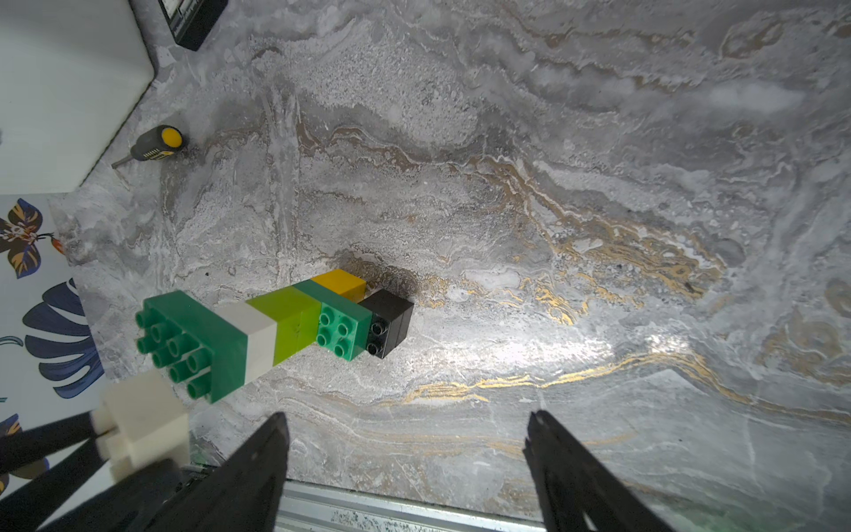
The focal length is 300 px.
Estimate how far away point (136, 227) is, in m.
0.419
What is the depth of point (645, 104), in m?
0.162
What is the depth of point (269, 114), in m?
0.279
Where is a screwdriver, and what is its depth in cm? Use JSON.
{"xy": [158, 142], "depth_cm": 31.8}
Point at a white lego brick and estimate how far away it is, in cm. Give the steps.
Location: (246, 318)
Endpoints: (239, 302), (268, 370)
Size in pixels = √((268 − 239)² + (370 − 302)²) = 74 px
Physical size ≈ 4.4 cm
Distance from the camera = focal length × physical size ÷ size in pixels = 300 × 4.4 ÷ 74 = 17.8 cm
